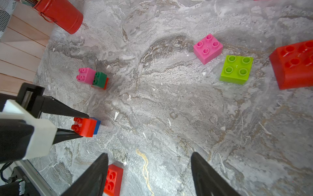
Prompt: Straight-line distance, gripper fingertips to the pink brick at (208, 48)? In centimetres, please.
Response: 17.3

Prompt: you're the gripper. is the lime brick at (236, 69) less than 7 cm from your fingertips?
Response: nope

